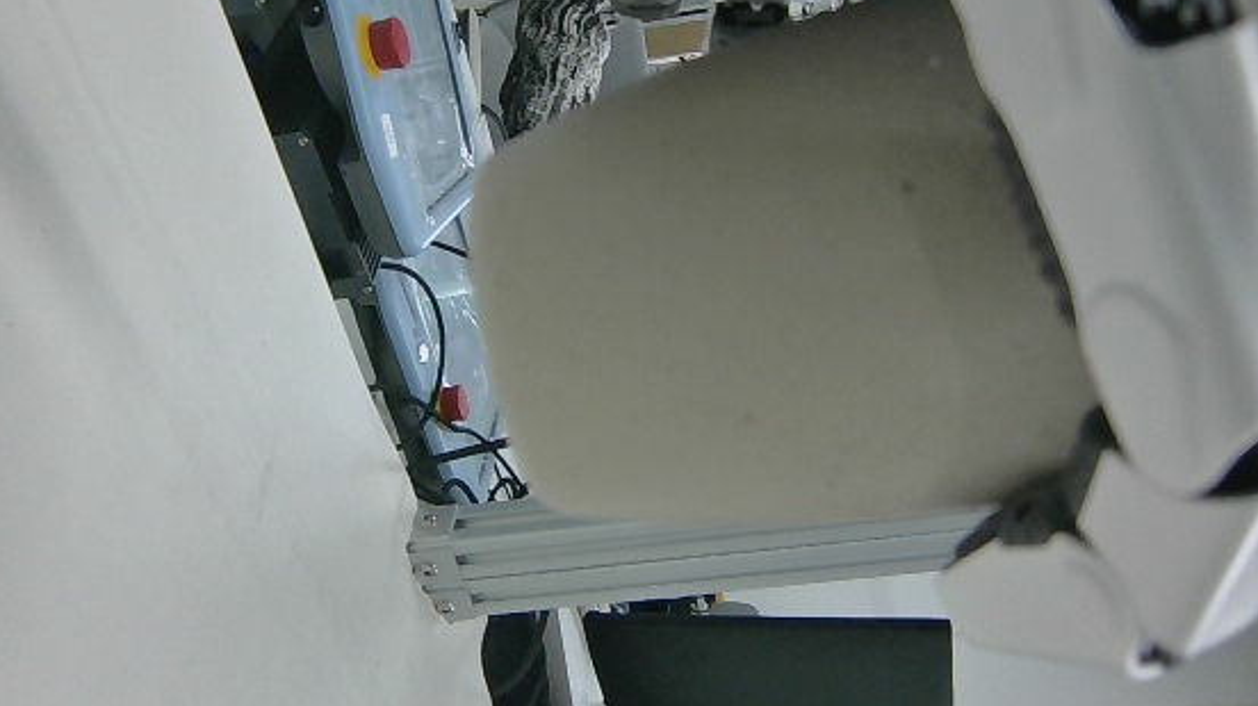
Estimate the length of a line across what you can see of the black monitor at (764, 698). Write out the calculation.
Real size ≈ 31.7 cm
Edge pixels: (605, 698), (951, 698)
Size in pixels = 951 - 605 = 346 px
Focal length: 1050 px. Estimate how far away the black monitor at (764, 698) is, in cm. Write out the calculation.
Distance from the camera = focal length × real size / size in pixels = 1050 × 31.7 / 346 = 96.2 cm
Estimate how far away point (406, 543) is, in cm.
58.9
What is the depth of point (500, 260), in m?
0.124
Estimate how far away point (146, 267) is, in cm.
38.2
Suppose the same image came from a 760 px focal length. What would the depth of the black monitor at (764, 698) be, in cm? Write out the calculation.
Distance from the camera = focal length × real size / size in pixels = 760 × 31.7 / 346 = 69.6 cm
